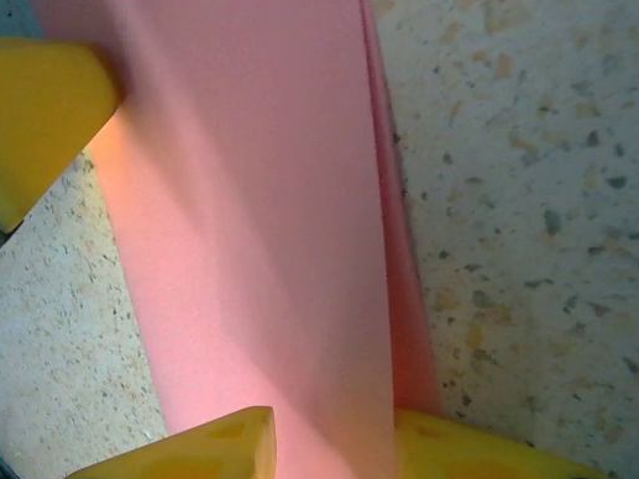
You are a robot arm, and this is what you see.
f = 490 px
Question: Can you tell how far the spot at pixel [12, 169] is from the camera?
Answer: That's 9.0 cm.

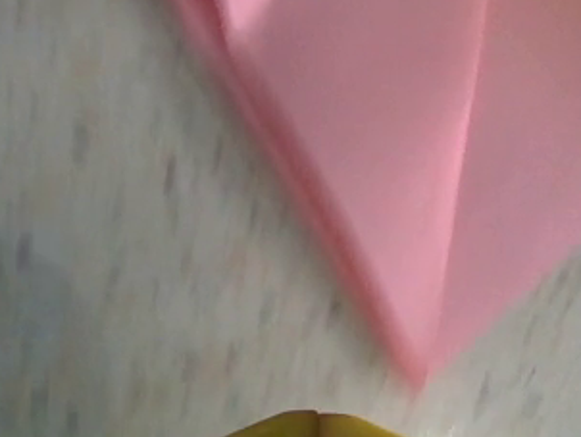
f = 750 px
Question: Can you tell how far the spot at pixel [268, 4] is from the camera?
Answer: That's 13.3 cm.

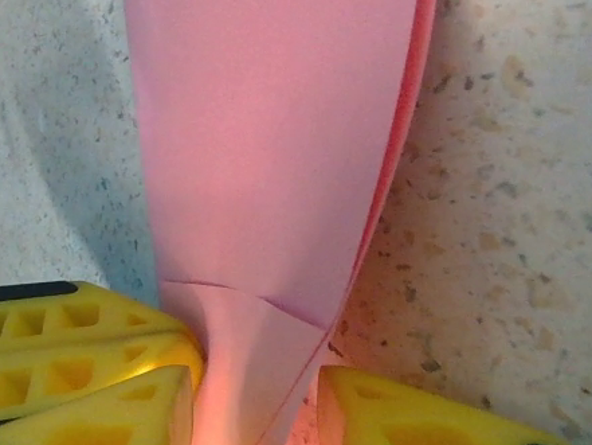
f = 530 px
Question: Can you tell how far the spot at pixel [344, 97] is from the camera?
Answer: That's 9.4 cm.

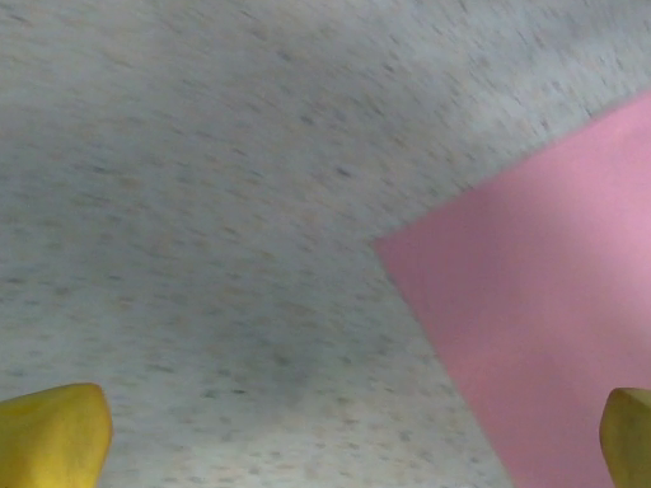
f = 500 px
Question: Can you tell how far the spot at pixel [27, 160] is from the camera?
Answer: That's 23.2 cm.

